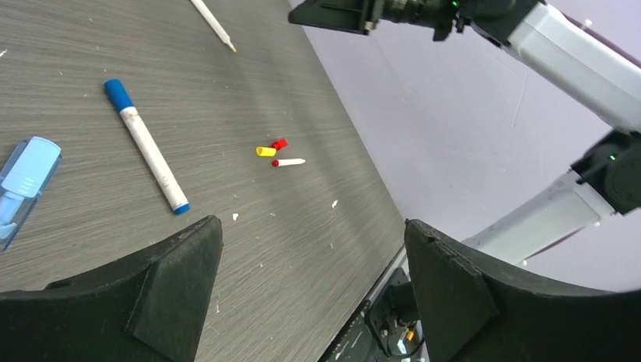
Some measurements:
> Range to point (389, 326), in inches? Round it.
Somewhere near 20 in.
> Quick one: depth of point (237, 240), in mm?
366 mm or so.
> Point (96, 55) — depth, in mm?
Around 326 mm.
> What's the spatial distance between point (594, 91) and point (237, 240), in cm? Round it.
My estimate is 42 cm.
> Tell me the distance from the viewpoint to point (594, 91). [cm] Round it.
Maybe 36 cm.
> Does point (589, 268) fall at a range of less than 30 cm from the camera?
no
